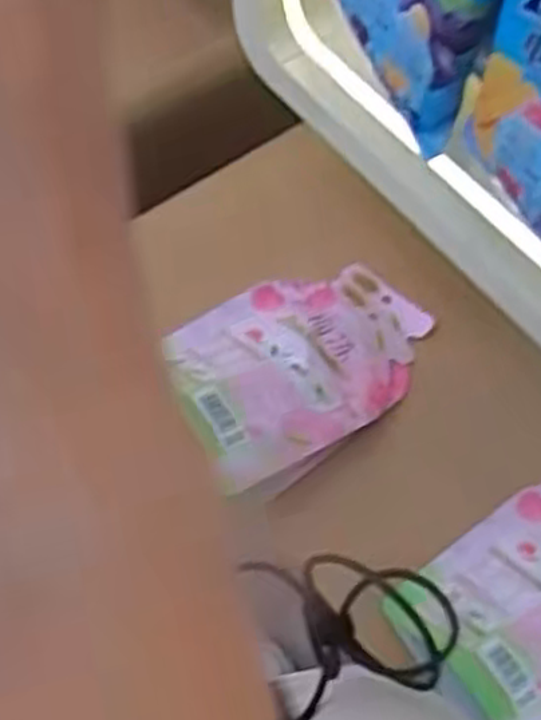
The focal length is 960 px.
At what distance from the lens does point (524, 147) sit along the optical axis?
49.2cm

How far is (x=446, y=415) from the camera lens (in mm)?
670

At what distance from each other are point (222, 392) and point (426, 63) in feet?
0.74

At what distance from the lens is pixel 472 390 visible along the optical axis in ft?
2.17

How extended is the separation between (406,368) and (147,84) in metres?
0.38

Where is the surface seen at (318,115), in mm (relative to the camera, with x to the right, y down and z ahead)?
(35, -179, 734)

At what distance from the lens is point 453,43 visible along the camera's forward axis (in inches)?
20.24

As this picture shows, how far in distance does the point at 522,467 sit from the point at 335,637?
0.750 feet

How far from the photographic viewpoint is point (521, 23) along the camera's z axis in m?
0.46

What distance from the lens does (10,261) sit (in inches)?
7.40

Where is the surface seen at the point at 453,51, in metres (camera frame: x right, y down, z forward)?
(0.096, -0.159, 0.520)

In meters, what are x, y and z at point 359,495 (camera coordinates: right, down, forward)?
(0.065, 0.101, 0.692)

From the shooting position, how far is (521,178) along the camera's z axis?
492 mm

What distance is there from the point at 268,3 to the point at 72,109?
1.805 feet

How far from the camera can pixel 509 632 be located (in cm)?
55.0

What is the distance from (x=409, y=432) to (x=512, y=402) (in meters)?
0.07

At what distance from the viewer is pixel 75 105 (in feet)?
0.59
